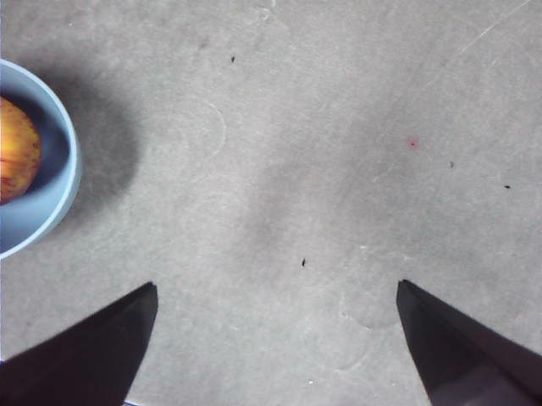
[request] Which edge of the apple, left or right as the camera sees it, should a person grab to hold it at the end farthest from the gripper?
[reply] left
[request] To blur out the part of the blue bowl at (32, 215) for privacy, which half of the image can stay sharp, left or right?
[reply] right
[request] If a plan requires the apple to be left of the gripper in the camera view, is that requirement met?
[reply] yes
